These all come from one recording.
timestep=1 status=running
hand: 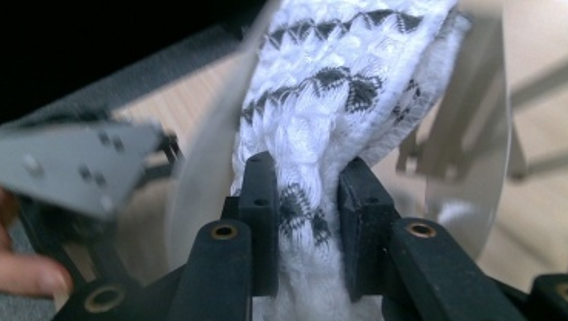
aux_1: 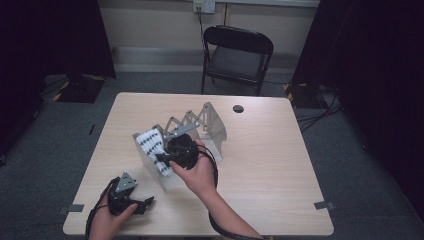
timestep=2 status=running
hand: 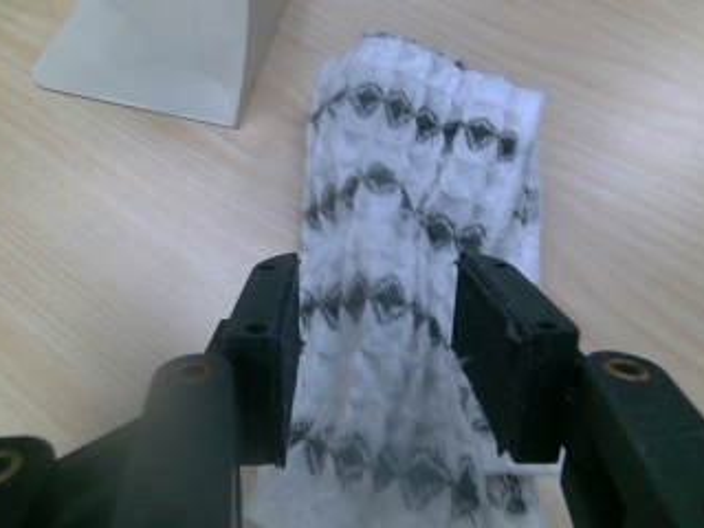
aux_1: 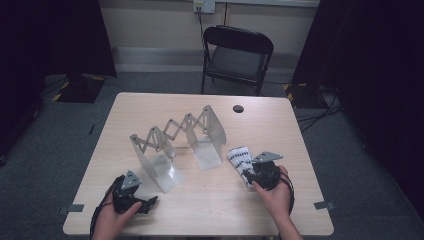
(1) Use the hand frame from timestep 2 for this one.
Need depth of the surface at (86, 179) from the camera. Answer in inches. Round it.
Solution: ~6 inches.
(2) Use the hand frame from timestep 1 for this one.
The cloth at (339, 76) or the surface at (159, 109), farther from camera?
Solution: The surface at (159, 109).
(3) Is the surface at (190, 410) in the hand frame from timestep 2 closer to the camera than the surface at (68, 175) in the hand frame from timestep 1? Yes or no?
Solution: Yes.
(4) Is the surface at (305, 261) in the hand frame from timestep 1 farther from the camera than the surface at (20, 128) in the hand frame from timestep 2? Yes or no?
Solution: No.
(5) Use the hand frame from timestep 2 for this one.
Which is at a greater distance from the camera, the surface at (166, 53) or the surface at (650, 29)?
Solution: The surface at (650, 29).
